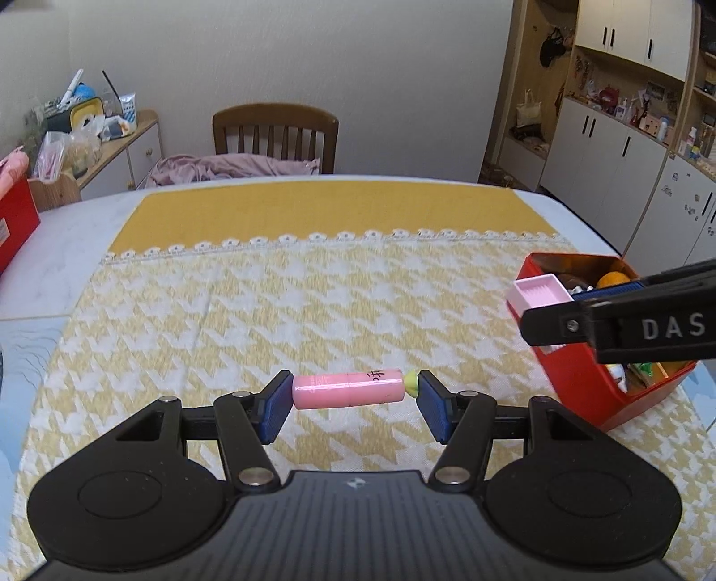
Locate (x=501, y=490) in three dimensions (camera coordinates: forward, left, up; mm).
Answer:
(52, -28, -37)

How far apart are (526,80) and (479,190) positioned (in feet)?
9.174

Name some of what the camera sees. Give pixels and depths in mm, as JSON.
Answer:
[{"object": "pink cylinder", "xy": [348, 389], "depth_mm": 140}, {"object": "red tin box", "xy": [577, 375], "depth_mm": 231}]

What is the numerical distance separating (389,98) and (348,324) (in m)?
1.063

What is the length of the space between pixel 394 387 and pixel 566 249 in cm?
45.7

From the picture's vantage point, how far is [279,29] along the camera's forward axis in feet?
2.637

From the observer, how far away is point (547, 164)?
7.271 feet

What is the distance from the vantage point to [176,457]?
6.0 cm

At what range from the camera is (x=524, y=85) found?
231.1cm

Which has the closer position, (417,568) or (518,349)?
(417,568)

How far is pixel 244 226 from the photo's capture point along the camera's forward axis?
40.8cm

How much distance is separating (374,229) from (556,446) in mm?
382

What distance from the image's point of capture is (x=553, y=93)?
2.180 m

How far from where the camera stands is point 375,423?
23.2 cm

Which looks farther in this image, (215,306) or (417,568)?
(215,306)

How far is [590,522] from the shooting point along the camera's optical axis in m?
0.038

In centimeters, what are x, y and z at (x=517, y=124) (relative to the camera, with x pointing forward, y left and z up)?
(255.6, -151.0, 161.9)

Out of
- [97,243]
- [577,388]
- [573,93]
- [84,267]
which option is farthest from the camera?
[573,93]
